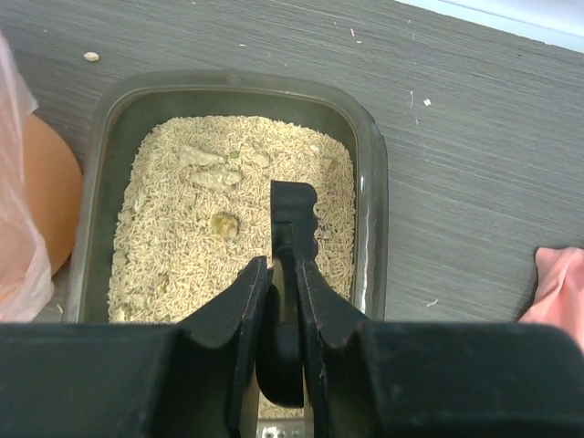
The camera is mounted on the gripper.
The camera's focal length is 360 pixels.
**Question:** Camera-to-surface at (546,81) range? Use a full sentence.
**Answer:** The distance between the camera and the surface at (546,81) comes out to 38.1 cm.

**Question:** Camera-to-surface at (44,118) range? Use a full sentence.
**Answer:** The distance between the camera and the surface at (44,118) comes out to 39.1 cm.

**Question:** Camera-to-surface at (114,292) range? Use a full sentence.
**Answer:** The distance between the camera and the surface at (114,292) comes out to 33.3 cm.

